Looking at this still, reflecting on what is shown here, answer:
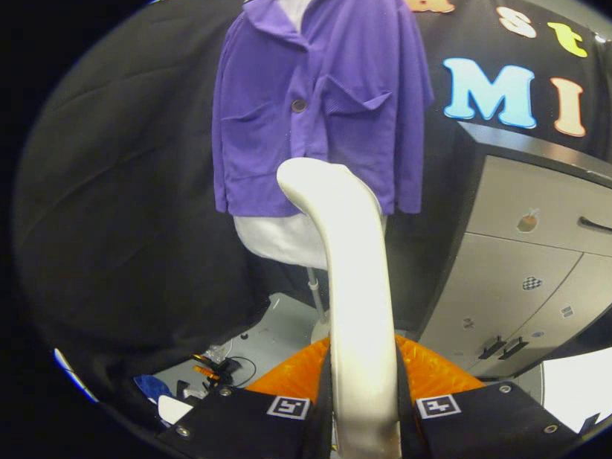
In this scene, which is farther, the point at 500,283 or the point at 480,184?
the point at 500,283

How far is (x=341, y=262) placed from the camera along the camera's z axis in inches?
4.88

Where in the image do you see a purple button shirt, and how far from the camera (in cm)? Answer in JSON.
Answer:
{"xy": [319, 99], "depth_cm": 30.8}

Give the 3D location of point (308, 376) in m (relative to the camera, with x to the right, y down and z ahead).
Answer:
(-0.003, 0.076, 0.093)

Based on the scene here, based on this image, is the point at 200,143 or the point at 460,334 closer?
the point at 460,334

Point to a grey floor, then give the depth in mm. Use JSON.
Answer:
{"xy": [274, 336], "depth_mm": 1302}

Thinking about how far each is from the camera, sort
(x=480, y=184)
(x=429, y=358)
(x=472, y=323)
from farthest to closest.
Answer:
(x=472, y=323) → (x=480, y=184) → (x=429, y=358)

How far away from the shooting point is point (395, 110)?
295 millimetres

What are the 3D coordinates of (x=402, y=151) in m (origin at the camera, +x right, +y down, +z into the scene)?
(0.142, -0.140, 0.335)

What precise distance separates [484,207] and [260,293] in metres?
1.279

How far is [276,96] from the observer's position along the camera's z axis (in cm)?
34.7

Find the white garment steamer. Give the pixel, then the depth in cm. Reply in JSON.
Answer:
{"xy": [356, 285], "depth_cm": 11.5}

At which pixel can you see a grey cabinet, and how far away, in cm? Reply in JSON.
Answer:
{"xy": [549, 269], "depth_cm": 27.2}

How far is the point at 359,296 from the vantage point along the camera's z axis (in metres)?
0.112

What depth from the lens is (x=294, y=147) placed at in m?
0.350

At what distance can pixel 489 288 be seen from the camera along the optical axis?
1.197ft

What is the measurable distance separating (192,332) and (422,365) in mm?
1337

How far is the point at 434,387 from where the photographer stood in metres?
0.070

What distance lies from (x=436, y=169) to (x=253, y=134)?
2.244 ft

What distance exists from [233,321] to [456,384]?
4.619 feet

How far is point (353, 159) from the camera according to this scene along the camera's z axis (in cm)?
34.8
